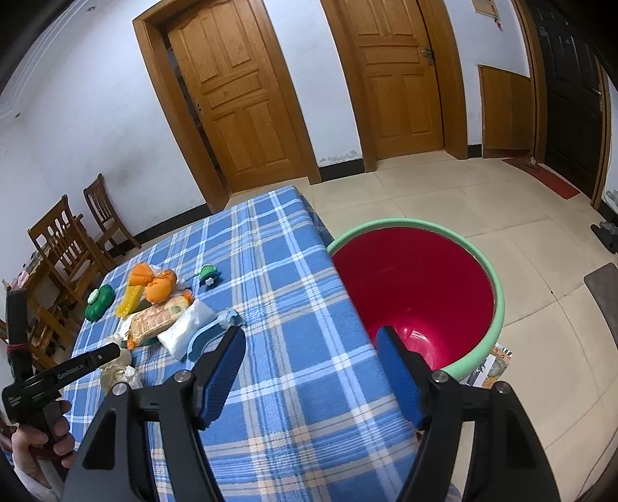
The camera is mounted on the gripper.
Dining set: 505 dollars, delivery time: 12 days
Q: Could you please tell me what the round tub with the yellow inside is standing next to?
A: The inside of the tub is actually deep red rather than yellow, and it stands next to the table.
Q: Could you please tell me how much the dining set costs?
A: The dining set costs 505 dollars.
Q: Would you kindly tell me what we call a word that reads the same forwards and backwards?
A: A word that reads the same forwards and backwards is called a palindrome.
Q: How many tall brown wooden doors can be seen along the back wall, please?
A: There are two tall brown wooden doors.
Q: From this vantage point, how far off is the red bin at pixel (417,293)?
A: approximately 15.4in
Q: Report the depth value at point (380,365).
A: approximately 6.7in
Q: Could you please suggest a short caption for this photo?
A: Cluttered table beside a round tub
